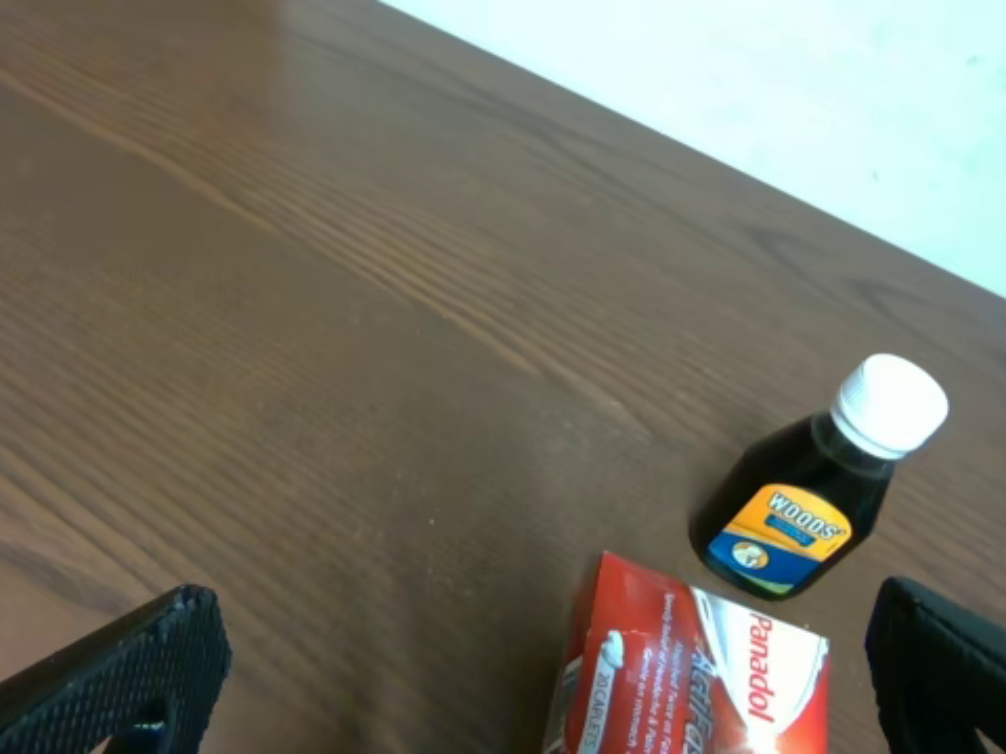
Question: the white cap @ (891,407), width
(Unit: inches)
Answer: Roughly 1.3 in.

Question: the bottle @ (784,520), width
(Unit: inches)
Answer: Roughly 1.9 in.

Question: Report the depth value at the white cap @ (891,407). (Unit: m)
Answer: Roughly 0.213 m.

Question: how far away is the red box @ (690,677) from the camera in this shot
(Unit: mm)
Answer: Roughly 213 mm.

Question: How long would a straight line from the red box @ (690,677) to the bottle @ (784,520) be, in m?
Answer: Roughly 0.070 m.

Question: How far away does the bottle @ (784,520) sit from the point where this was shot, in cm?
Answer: Roughly 25.0 cm.

